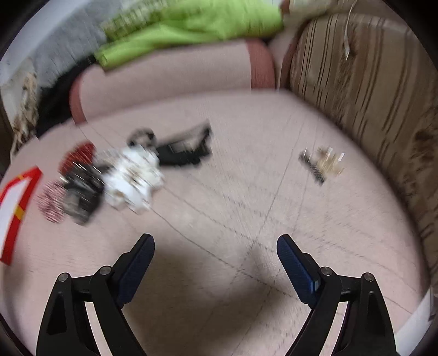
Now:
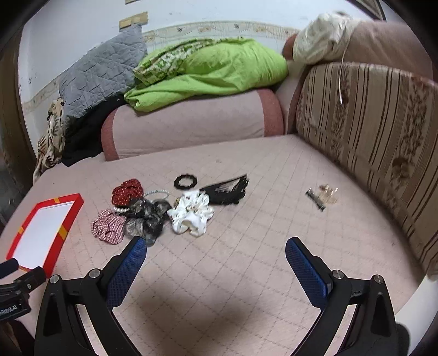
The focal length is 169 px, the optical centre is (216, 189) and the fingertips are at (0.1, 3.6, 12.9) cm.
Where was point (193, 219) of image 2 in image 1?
[124, 189]
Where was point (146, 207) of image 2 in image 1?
[79, 174]
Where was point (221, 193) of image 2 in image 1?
[177, 151]
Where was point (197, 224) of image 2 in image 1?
[131, 195]
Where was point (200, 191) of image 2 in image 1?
[146, 148]
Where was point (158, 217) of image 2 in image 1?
[92, 186]
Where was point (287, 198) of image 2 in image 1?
[272, 161]
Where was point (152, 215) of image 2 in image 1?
[83, 184]
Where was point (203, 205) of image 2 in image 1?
[146, 167]
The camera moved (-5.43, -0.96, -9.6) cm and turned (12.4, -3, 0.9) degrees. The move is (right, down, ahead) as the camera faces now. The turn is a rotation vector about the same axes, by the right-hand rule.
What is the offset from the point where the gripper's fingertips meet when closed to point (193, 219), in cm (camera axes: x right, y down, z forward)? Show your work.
In image 1: (124, 189)
Lens distortion: too large to triangulate
Depth by eye: about 26.7 cm
Right of the camera = (x - centre x) * depth / focal length = (193 - 216) * 26.7 / 169 = -3.6 cm
Down from the camera = (y - centre y) * depth / focal length = (219 - 189) * 26.7 / 169 = 4.7 cm
Offset = (right, down, depth) - fingertips = (-3.6, 4.7, 26.7) - (0.1, 3.6, 12.9) = (-3.7, 1.1, 13.8) cm
Between the fingers? no
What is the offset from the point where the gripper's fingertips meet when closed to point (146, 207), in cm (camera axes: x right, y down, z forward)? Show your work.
In image 1: (79, 174)
Lens distortion: too large to triangulate
Depth by eye: about 28.5 cm
Right of the camera: about -12.5 cm
Down from the camera: about 3.2 cm
Offset = (right, down, depth) - fingertips = (-12.5, 3.2, 28.5) - (0.1, 3.6, 12.9) = (-12.6, -0.4, 15.6) cm
Between the fingers? no
